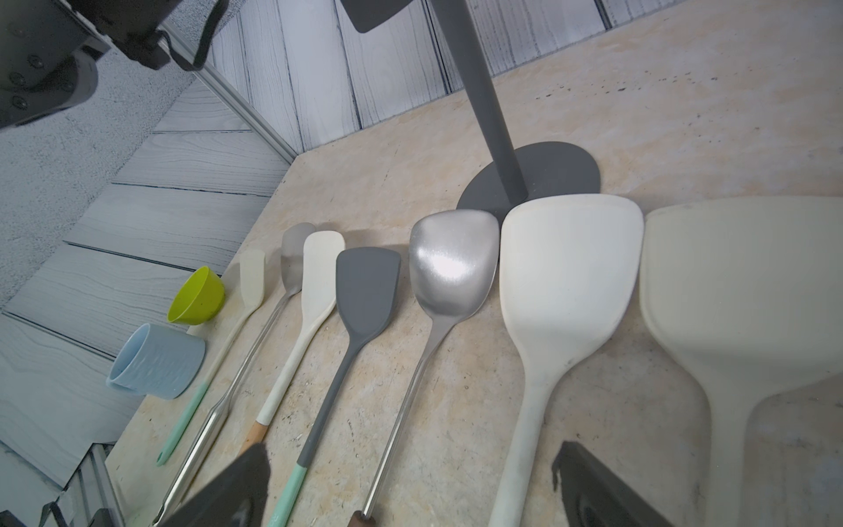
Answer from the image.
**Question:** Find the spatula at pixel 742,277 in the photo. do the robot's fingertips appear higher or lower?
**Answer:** lower

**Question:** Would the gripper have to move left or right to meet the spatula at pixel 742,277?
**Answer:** right

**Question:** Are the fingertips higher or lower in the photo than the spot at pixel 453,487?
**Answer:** higher

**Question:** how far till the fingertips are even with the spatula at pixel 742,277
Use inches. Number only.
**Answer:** 3

